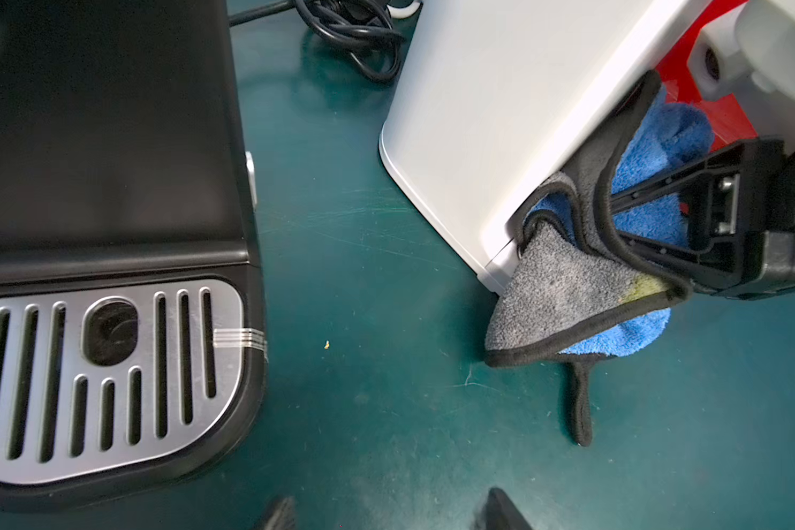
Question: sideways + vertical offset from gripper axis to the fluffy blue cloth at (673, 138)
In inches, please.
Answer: Right by 6.0 inches and up by 2.5 inches.

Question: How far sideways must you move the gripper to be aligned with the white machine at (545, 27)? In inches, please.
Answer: Right by 2.3 inches.

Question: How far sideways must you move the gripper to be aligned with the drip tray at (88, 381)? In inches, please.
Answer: Left by 4.6 inches.

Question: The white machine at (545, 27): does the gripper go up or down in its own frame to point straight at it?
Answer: Up.

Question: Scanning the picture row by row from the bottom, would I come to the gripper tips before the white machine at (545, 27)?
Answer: Yes.

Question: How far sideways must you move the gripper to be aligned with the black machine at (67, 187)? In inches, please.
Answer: Left by 4.5 inches.

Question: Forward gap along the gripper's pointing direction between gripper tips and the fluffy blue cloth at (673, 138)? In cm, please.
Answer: About 13.8 centimeters.

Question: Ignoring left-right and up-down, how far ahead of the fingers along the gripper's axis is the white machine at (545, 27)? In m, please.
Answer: About 0.096 meters.

